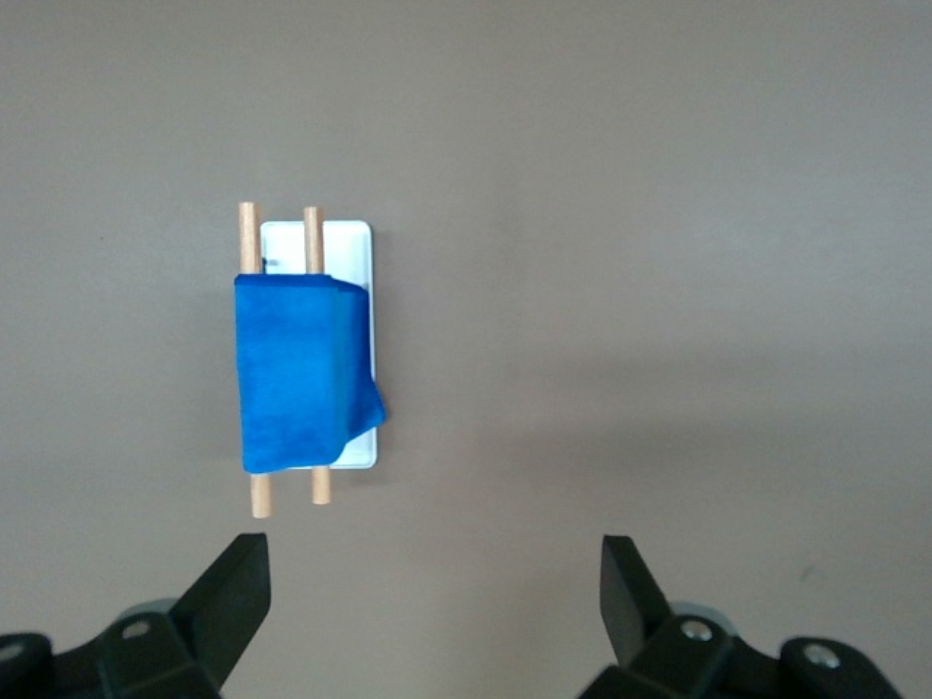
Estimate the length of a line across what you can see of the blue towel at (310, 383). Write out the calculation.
True span ≈ 14.6 cm
Endpoints: (303, 275), (316, 464)
Apparent span = √((316 - 303)² + (464 - 275)²) = 189 px
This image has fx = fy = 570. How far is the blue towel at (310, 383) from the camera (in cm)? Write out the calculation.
Distance from the camera = focal length · true span / apparent span = 570 · 14.6 / 189 = 44.0 cm
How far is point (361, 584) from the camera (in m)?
0.582
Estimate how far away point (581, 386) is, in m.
0.568
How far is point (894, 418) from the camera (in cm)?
57.9
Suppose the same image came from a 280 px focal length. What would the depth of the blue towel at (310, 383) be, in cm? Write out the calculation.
Distance from the camera = focal length · true span / apparent span = 280 · 14.6 / 189 = 21.6 cm
